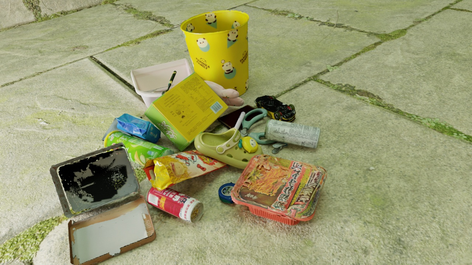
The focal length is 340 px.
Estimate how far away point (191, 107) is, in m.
0.98
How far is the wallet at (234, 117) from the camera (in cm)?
107.6
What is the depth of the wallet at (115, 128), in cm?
110.1
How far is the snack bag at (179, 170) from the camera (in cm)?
84.6
